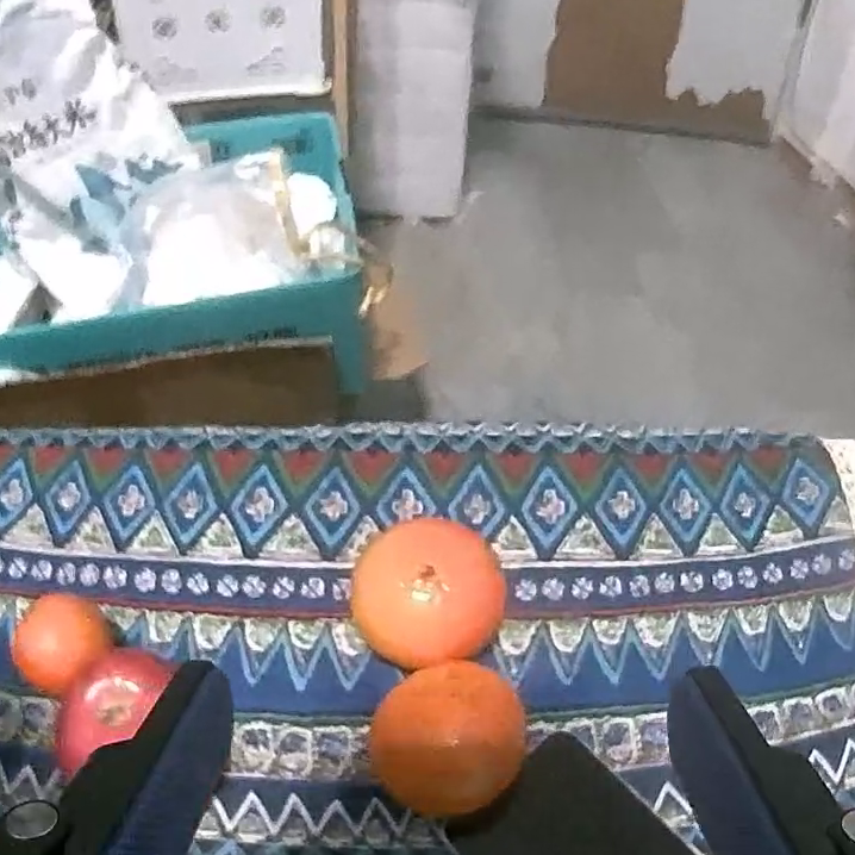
- Does the orange fruit at <449, 731> fit in 30 millimetres of space side to side?
- No.
- How far from the camera would you say the red apple at <124, 684> is?
- About 257 millimetres.
